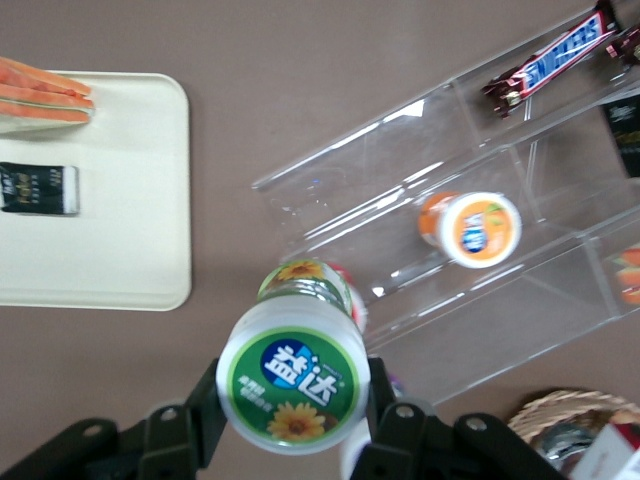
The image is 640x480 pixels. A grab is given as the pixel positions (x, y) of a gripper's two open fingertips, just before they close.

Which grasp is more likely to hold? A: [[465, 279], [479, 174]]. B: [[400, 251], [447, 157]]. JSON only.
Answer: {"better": "A", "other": "slips"}

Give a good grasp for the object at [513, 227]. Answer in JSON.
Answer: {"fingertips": [[452, 273], [479, 179]]}

